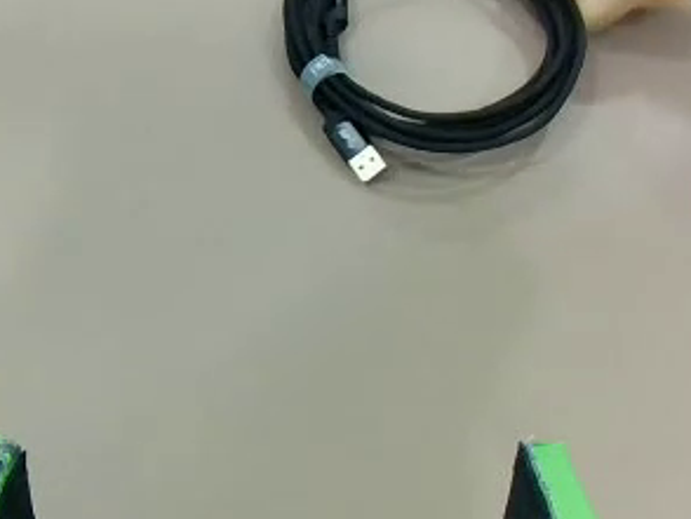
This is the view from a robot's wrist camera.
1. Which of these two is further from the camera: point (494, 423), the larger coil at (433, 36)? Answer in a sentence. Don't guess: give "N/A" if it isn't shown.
Between point (494, 423) and the larger coil at (433, 36), the object deeper in the scene is the larger coil at (433, 36).
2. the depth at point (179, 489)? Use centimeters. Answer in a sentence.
The image puts point (179, 489) at a depth of 31.3 centimeters.
